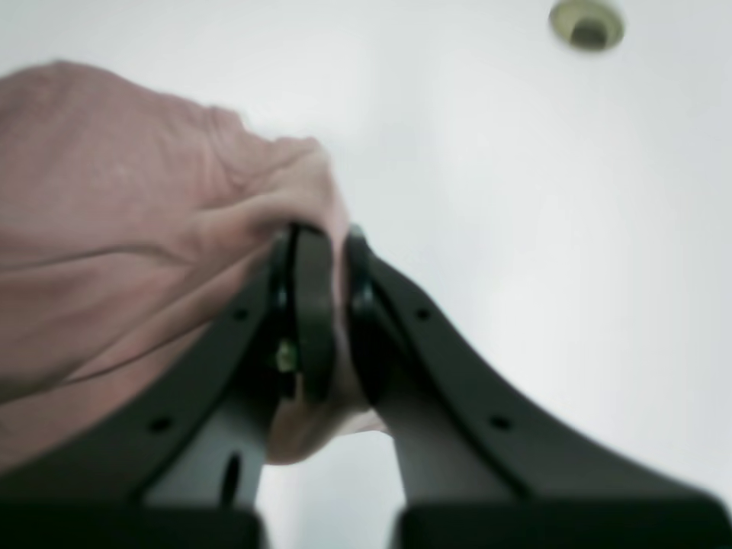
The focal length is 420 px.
Query: Please determine how far apart the spot at 524,58 and the spot at 406,128 are.
(A) 318 mm (B) 208 mm (C) 136 mm
Result: (C)
Query: Please determine how far apart the spot at 396,50 and the spot at 437,139 are.
(A) 97 mm (B) 163 mm
Result: (A)
Query: Please determine how far apart the spot at 332,97 and the spot at 325,85 are. (in millimeters)
Result: 14 mm
